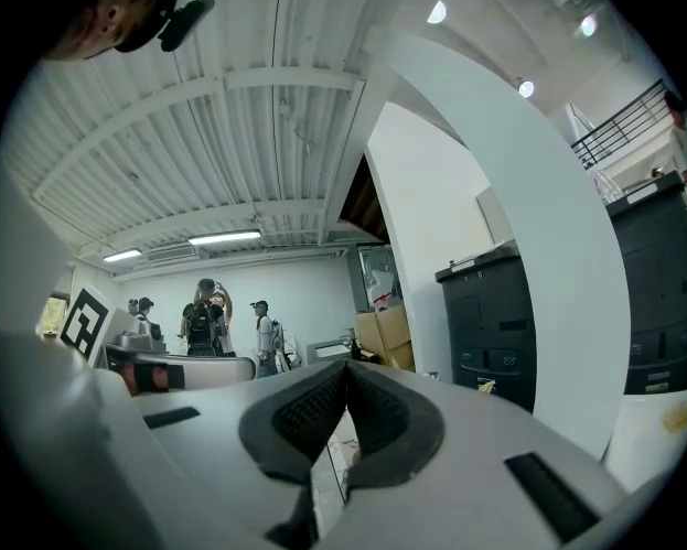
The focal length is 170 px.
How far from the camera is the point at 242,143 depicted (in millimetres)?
1270

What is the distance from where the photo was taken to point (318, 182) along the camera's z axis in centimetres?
208.4

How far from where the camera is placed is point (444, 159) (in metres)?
1.647

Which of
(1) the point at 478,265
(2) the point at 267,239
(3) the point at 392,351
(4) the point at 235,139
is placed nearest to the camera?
(1) the point at 478,265

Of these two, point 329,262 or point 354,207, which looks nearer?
point 354,207

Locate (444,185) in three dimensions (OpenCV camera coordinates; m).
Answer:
(1.054, -0.940, 1.458)

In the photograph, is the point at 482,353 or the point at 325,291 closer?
the point at 482,353

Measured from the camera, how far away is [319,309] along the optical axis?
140.52 inches

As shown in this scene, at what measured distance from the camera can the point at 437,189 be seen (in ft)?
4.585

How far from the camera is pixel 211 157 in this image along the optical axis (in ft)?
4.172

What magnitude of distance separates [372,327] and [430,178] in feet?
5.049

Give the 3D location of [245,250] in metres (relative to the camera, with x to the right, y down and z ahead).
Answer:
(-2.313, -0.576, 3.599)

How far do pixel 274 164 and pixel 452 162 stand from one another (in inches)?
87.47

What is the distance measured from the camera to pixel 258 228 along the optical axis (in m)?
2.586

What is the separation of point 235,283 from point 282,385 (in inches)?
159.49

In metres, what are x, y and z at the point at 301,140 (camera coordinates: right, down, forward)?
(-0.441, -1.400, 1.440)

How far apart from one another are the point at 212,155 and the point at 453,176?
268.4 cm

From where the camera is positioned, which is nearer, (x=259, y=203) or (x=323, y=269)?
(x=259, y=203)

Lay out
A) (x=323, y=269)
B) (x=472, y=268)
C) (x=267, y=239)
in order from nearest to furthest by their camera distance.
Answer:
(x=472, y=268), (x=267, y=239), (x=323, y=269)

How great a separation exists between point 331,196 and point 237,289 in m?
2.836

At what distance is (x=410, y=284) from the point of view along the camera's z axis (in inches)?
41.16

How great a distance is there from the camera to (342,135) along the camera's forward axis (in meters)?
1.250

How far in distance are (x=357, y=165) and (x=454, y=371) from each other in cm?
200.4
